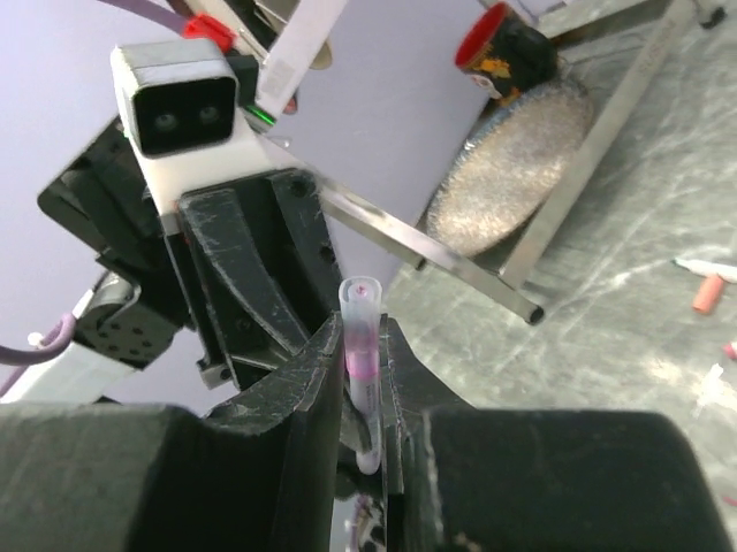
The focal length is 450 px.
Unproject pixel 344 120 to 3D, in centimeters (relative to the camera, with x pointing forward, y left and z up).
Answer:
(73.2, 5.2, 24.9)

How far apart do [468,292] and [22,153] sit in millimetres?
616

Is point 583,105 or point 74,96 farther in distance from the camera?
point 74,96

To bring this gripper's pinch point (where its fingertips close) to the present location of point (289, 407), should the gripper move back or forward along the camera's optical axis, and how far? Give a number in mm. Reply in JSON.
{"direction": "back", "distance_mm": 71}

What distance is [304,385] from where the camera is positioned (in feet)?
0.294

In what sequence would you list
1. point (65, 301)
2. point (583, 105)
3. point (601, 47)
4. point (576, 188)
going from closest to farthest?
point (576, 188)
point (583, 105)
point (601, 47)
point (65, 301)

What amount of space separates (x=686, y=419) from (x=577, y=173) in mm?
251

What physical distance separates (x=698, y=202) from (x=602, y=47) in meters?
0.275

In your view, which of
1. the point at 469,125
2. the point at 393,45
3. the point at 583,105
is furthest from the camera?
the point at 469,125

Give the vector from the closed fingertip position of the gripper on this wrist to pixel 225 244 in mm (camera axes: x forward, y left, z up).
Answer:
(37, 57, 30)

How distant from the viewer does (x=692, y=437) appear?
334mm

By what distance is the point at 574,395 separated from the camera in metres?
0.425

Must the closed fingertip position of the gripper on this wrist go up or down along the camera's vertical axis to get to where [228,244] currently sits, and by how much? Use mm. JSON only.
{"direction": "up", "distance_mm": 30}

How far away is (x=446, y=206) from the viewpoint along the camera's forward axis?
2.241 ft

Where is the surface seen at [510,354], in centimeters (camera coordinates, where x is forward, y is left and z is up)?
(50.7, -15.0, -9.1)

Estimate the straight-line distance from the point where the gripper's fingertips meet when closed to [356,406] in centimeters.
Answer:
3.4

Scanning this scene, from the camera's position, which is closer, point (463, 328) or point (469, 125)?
point (463, 328)

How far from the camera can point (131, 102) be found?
0.165 metres

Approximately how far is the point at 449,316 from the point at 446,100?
1.303ft

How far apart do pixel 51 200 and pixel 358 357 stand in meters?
0.209

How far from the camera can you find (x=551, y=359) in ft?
1.515

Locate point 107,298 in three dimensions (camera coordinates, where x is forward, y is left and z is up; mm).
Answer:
(293, 176, -16)

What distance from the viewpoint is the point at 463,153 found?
71.0 centimetres

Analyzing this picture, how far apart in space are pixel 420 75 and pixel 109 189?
637 mm

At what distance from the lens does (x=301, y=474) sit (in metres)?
0.067

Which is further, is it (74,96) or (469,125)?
(469,125)

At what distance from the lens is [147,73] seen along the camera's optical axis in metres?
0.165
